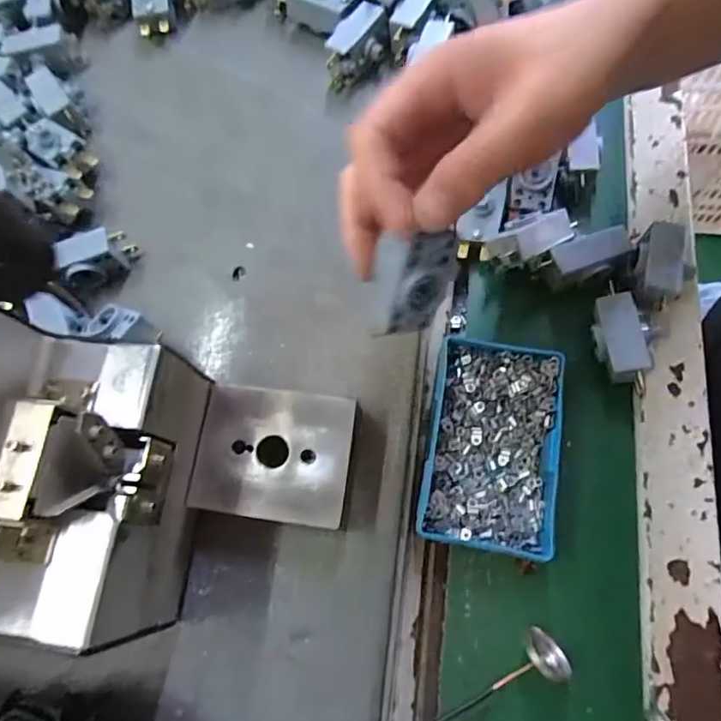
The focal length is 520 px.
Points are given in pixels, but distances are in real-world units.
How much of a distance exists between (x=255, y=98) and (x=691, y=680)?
44.2 centimetres

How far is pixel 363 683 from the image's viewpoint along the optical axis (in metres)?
0.25

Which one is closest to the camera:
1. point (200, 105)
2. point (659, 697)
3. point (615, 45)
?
point (615, 45)

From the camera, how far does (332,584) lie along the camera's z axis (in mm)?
266

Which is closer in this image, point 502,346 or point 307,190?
point 502,346

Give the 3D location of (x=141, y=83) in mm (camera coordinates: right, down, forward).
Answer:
(-167, -211, 388)

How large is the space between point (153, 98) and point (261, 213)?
0.458 ft

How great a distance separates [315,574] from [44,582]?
123 millimetres

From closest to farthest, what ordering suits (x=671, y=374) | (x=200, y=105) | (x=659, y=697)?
(x=659, y=697) < (x=671, y=374) < (x=200, y=105)

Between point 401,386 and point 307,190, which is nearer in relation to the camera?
point 401,386

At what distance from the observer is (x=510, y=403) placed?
30.7 cm

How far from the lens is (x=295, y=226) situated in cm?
33.4

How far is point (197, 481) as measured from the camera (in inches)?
10.44

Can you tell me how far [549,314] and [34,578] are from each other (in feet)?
1.00

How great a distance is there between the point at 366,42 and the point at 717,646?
0.41 metres

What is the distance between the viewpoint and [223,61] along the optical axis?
0.39 metres

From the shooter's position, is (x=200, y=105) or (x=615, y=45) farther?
(x=200, y=105)

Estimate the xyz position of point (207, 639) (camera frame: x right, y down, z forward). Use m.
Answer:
(-0.078, 0.142, 0.262)

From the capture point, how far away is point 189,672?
257 mm

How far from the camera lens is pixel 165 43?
15.72 inches

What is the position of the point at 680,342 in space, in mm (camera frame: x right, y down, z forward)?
(193, -11, 317)

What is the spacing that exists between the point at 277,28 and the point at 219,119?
8.9 cm

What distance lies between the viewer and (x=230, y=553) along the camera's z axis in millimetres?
273
